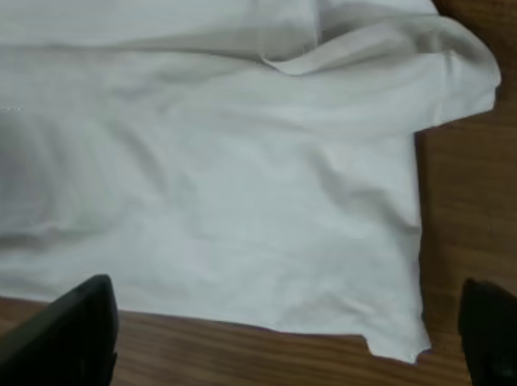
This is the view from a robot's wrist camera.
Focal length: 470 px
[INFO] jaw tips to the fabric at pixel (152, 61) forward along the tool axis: 6.5 in
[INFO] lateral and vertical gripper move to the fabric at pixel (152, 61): 3.0 in left, 0.0 in up
